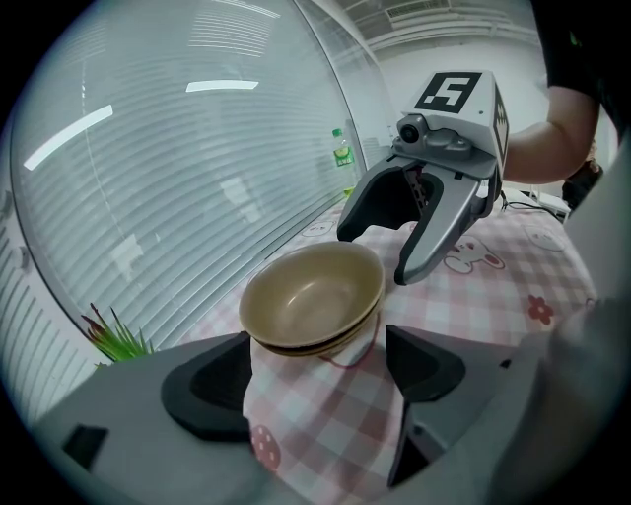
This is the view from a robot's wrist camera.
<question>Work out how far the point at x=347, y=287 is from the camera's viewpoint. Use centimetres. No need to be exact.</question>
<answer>Its depth is about 15cm.</answer>
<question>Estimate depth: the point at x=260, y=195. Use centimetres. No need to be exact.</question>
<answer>33cm from the camera.</answer>
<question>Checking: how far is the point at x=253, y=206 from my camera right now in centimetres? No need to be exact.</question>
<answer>It's roughly 32cm from the lens.</answer>
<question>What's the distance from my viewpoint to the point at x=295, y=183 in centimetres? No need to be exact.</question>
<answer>Its depth is about 41cm.</answer>
